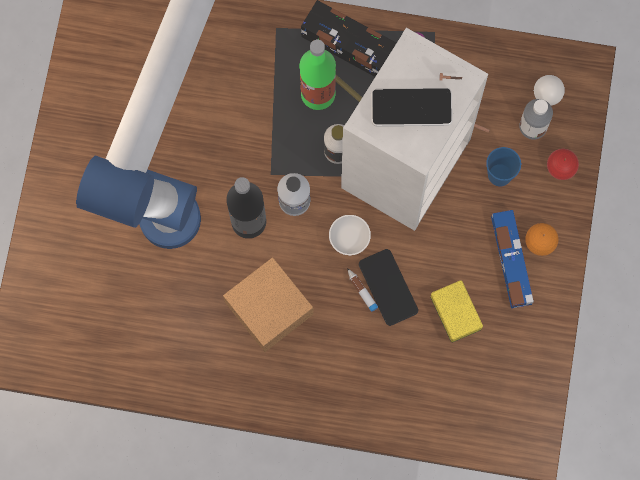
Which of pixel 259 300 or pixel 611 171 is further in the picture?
pixel 611 171

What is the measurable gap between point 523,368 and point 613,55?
73.3 cm

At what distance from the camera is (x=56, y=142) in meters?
3.795

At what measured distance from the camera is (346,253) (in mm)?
3710

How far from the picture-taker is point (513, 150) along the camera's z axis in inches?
145.48

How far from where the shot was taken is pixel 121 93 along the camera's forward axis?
3821 millimetres

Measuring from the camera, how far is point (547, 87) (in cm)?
375.1

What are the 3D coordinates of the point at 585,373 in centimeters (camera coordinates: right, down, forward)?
(68.7, 34.6, 448.8)

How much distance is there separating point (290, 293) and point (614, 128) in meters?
1.381

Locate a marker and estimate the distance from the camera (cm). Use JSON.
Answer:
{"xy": [362, 290], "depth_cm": 369.6}

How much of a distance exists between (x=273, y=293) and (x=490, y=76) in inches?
27.41

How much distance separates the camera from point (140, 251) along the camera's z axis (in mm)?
3737

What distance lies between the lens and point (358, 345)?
368.6cm

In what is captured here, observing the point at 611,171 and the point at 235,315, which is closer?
the point at 235,315

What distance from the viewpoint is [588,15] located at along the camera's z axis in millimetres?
4719

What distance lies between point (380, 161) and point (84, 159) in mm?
739

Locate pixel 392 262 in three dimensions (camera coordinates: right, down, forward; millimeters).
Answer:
(156, 48, 3720)

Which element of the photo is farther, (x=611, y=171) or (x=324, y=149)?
(x=611, y=171)
